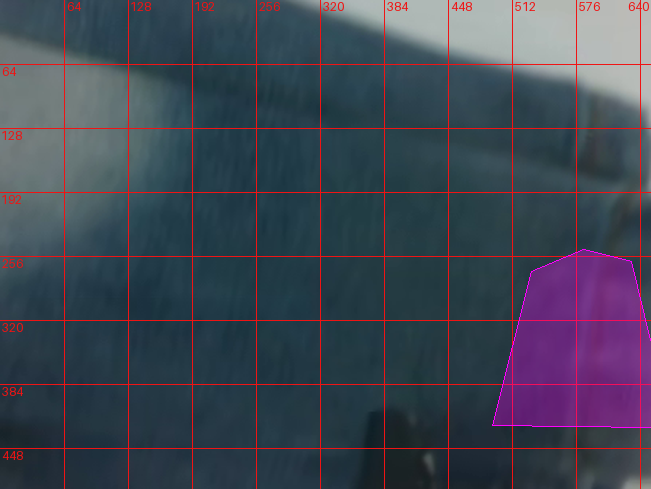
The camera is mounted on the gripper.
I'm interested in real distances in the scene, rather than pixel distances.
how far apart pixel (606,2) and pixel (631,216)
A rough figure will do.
75 millimeters.
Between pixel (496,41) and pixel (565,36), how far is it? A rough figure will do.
22 millimeters.
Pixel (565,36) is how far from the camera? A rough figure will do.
296 millimeters.
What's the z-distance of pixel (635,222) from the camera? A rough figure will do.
277 millimeters.
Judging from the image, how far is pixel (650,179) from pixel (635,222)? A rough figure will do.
15 millimeters.
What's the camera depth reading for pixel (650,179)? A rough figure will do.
282 millimeters.
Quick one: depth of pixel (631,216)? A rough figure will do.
277 millimeters.
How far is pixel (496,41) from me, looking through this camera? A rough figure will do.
295 millimeters.
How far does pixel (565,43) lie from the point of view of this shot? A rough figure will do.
295 millimeters.
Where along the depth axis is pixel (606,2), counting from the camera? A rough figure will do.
299 millimeters.
